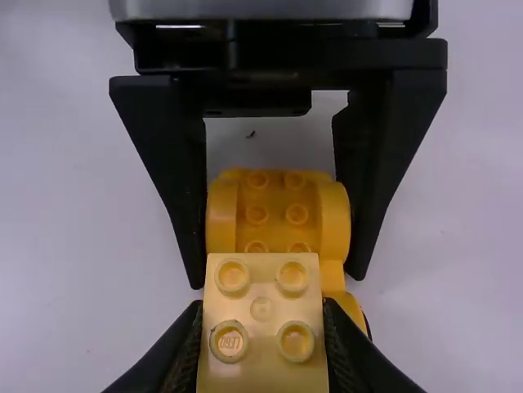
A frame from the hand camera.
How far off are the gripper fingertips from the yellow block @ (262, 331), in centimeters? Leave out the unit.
1.4
